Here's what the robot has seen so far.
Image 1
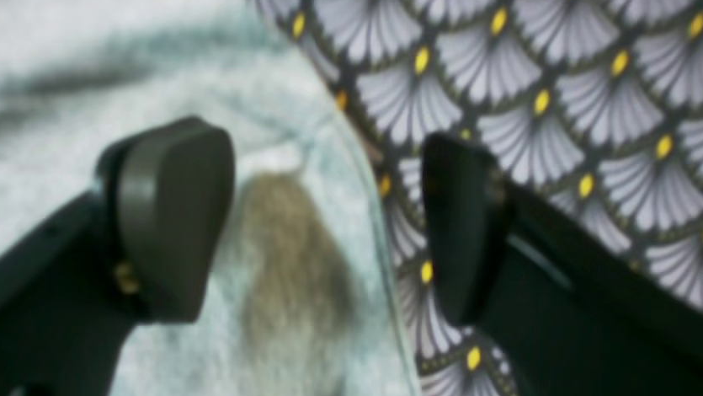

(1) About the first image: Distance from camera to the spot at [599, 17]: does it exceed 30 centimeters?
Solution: no
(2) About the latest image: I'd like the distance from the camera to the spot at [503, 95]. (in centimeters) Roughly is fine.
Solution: 14 centimeters
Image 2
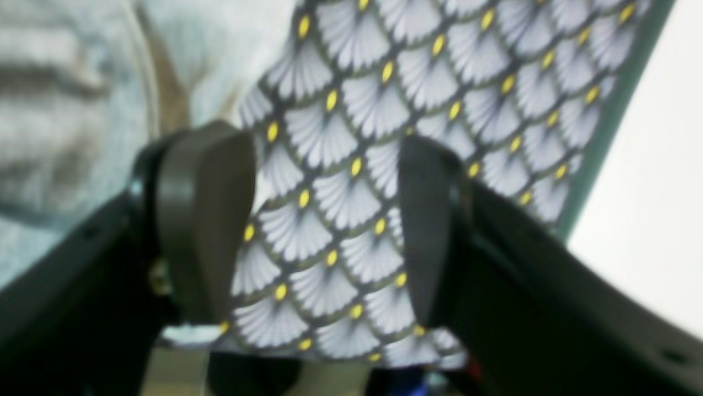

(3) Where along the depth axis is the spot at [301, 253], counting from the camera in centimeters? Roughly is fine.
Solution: 19 centimeters
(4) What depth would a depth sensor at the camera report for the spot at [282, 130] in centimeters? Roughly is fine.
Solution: 17 centimeters
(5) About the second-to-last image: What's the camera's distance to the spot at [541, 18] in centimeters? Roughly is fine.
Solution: 14 centimeters
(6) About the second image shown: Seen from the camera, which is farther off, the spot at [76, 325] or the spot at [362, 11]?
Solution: the spot at [362, 11]
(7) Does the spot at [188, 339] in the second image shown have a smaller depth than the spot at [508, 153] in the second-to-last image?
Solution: no
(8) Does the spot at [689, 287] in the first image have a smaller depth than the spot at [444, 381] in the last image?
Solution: yes
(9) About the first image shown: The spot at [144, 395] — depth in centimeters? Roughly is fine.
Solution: 13 centimeters
